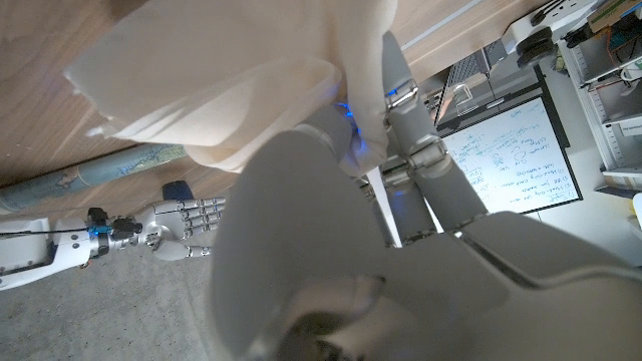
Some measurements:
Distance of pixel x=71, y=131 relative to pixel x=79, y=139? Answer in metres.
0.022 m
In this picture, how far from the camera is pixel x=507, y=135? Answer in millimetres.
2251 mm
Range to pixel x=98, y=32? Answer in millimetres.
220 mm
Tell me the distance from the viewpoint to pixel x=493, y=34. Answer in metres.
0.572 m
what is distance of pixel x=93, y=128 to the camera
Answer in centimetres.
35.8 cm
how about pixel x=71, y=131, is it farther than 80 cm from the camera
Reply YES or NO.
NO
